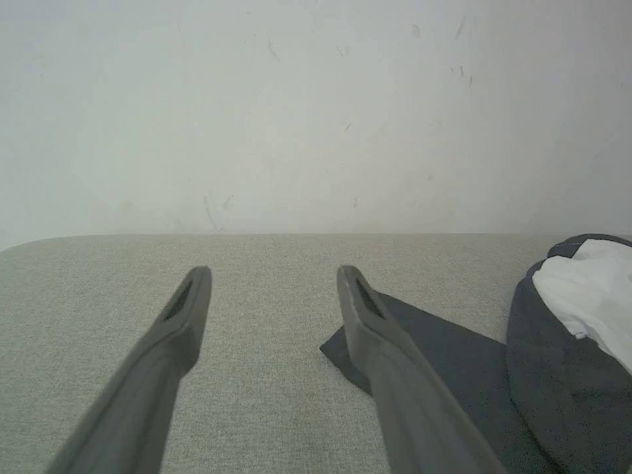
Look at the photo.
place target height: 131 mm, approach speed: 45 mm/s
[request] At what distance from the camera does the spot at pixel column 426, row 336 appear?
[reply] 0.272 m
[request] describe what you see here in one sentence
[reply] two gripper fingers reach over a grey fabric-covered surface in front of a marked, whitish wall, with dark cloth and something white over on the right.
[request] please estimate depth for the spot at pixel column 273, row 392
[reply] 0.222 m
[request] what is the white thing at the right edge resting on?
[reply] it's resting on some dark grey fabric.
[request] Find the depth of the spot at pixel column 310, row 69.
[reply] 0.466 m
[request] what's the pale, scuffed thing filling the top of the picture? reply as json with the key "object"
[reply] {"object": "wall"}
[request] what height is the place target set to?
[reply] the place target height is 131 mm.
